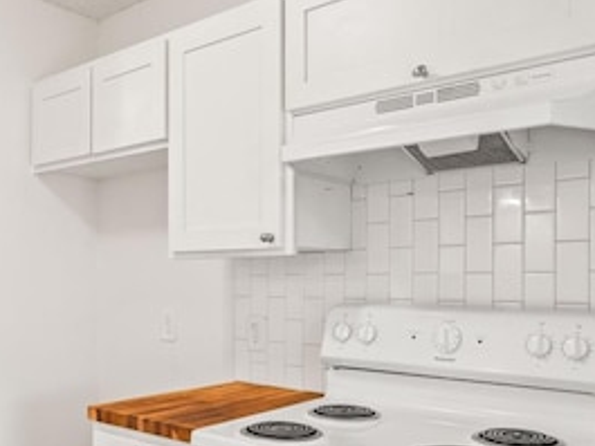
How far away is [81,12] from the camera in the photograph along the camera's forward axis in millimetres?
2969

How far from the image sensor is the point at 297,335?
2.27 m

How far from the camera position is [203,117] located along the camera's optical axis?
208 cm

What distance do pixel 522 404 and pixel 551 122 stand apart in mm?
722

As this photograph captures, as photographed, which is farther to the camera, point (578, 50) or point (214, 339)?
point (214, 339)

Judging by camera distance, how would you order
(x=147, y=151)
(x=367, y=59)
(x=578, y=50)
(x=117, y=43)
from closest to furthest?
1. (x=578, y=50)
2. (x=367, y=59)
3. (x=147, y=151)
4. (x=117, y=43)

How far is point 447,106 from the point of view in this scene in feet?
5.30

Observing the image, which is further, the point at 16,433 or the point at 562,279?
the point at 16,433

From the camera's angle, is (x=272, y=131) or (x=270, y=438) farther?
(x=272, y=131)

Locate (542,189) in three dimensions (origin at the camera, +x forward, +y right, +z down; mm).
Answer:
(1807, 634, -81)

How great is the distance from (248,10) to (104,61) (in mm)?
707

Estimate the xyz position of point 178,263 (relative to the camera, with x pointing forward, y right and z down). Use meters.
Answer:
(2.64, -0.49, 0.17)

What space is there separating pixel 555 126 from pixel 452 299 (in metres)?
0.59

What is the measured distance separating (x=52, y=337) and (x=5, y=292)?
30 centimetres

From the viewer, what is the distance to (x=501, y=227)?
6.11 ft

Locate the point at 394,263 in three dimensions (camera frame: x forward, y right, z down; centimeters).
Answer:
(205, 29, 13)

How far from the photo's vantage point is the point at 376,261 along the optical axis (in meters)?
2.09

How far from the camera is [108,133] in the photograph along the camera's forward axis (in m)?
2.39

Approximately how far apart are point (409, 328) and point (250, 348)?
0.72 meters

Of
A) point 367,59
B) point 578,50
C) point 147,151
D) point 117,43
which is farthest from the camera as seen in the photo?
point 117,43

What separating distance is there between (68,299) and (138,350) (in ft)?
1.29

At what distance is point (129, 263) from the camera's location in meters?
2.83

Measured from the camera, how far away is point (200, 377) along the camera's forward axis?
2.52 m
